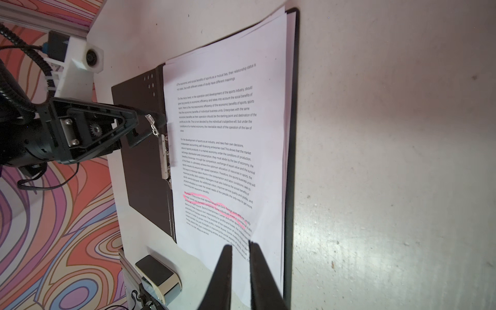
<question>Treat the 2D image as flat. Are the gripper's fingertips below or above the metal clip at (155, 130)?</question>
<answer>below</answer>
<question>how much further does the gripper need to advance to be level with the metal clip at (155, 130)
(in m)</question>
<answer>0.222 m</answer>
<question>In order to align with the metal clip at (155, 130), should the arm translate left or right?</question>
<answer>left</answer>
